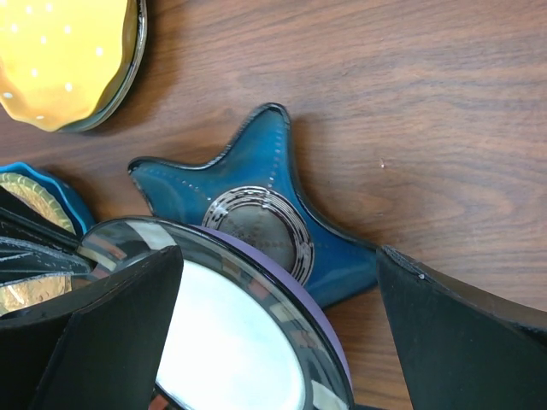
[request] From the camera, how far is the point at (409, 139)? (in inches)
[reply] Around 9.3 inches
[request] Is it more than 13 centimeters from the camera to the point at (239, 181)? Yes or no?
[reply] Yes
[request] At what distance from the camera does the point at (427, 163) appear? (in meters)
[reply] Around 0.235 meters
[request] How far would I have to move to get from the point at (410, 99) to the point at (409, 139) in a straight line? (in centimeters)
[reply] Around 2.7 centimeters
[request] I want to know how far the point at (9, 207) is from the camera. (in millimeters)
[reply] Around 212 millimeters
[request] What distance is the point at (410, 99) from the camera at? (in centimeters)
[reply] Around 23.1 centimeters
